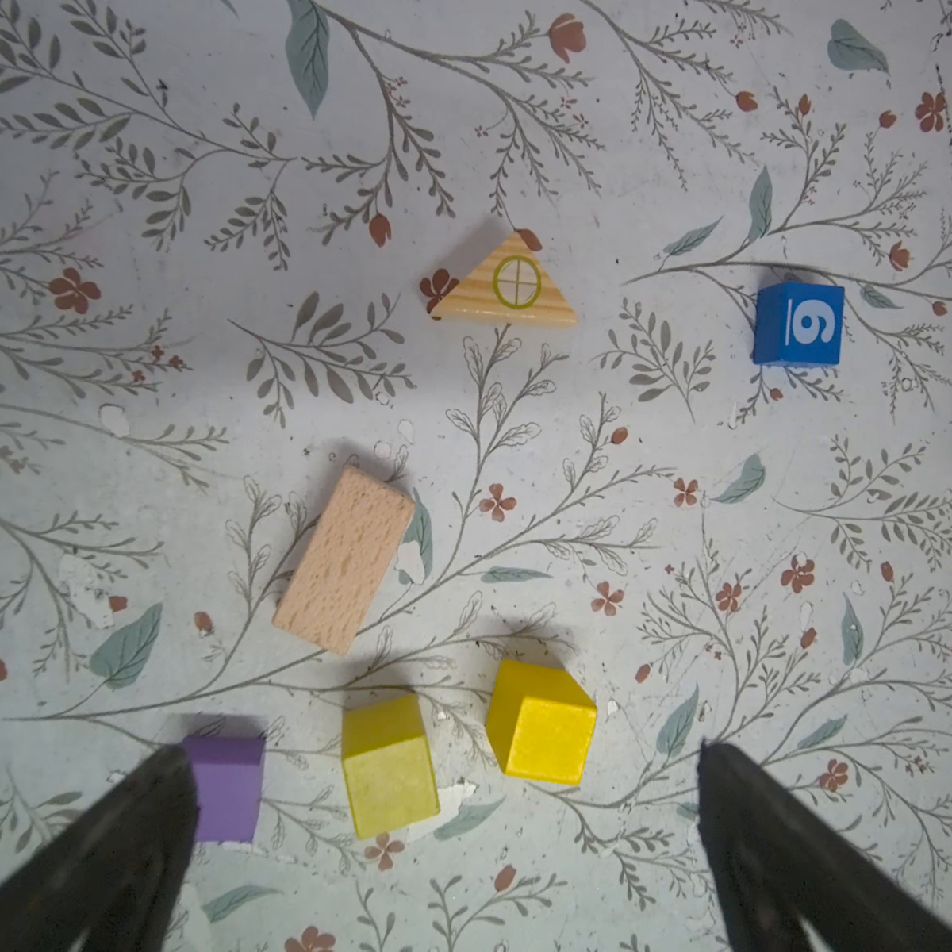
Q: Pushing the blue cube at pixel <796, 309> over toward the tan block at pixel <351, 550>: left or right, camera view?
A: right
B: left
A: B
Q: After a horizontal flip of the picture, which one should I tell a viewer is the leftmost, the blue cube at pixel <796, 309> or the triangle?
A: the triangle
B: the blue cube
A: B
Q: When swapping the tan block at pixel <351, 550> and the triangle, which object travels toward the right of the frame: the tan block at pixel <351, 550> or the triangle?
A: the tan block
B: the triangle
A: A
Q: If a loop walks image rows from top to bottom, which of the tan block at pixel <351, 550> or the triangle does it hit first?
A: the triangle
B: the tan block
A: A
